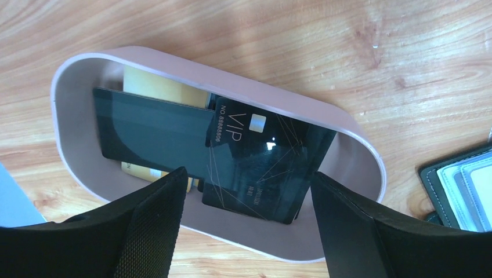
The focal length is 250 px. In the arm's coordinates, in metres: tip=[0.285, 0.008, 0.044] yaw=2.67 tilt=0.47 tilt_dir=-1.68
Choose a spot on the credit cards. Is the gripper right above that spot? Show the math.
Credit cards: at (250, 152)
Going straight down, the gripper lands at: (254, 159)
Offset right in the image ≈ -0.003 m
Offset up in the image ≈ 0.005 m
Image right, in the arm's axes = (cos(yaw), sin(yaw)) = (cos(2.67), sin(2.67)) = (-0.891, 0.454)
Image up, in the arm's axes = (-sin(yaw), cos(yaw)) = (-0.454, -0.891)
Move = offset right × image right + offset up × image up = -0.003 × (-0.891, 0.454) + 0.005 × (-0.454, -0.891) = (0.000, -0.006) m
New position = tip + move = (0.285, 0.008) + (0.000, -0.006) = (0.285, 0.002) m
Length of the move = √(0.000² + (-0.006)²) = 0.006 m
Lined up (within 0.02 m)? 0.006 < 0.02, so yes
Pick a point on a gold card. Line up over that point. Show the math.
Gold card: at (157, 87)
Going straight down, the gripper lands at: (254, 159)
Offset right in the image ≈ -0.062 m
Offset up in the image ≈ 0.045 m
Image right, in the arm's axes = (cos(yaw), sin(yaw)) = (cos(2.67), sin(2.67)) = (-0.891, 0.454)
Image up, in the arm's axes = (-sin(yaw), cos(yaw)) = (-0.454, -0.891)
Move = offset right × image right + offset up × image up = -0.062 × (-0.891, 0.454) + 0.045 × (-0.454, -0.891) = (0.035, -0.068) m
New position = tip + move = (0.285, 0.008) + (0.035, -0.068) = (0.320, -0.060) m
Length of the move = √(0.035² + (-0.068)²) = 0.076 m
Lined up before moving (within 0.02 m)? 0.076 ≥ 0.02, so no
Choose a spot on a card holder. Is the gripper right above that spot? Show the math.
Card holder: at (463, 186)
Going straight down, the gripper lands at: (254, 159)
Offset right in the image ≈ 0.133 m
Offset up in the image ≈ -0.011 m
Image right, in the arm's axes = (cos(yaw), sin(yaw)) = (cos(2.67), sin(2.67)) = (-0.891, 0.454)
Image up, in the arm's axes = (-sin(yaw), cos(yaw)) = (-0.454, -0.891)
Move = offset right × image right + offset up × image up = 0.133 × (-0.891, 0.454) + (-0.011) × (-0.454, -0.891) = (-0.114, 0.070) m
New position = tip + move = (0.285, 0.008) + (-0.114, 0.070) = (0.171, 0.078) m
Length of the move = √((-0.114)² + 0.070²) = 0.134 m
Lined up (within 0.02 m)? 0.134 ≥ 0.02, so no
